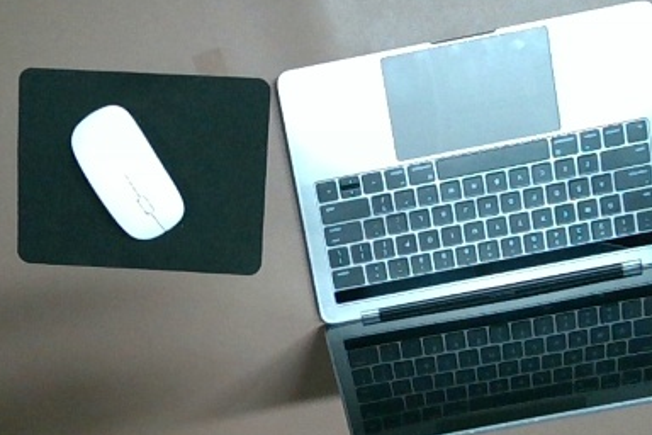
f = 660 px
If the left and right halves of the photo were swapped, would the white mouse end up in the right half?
yes
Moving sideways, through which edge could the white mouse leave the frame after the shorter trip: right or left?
left
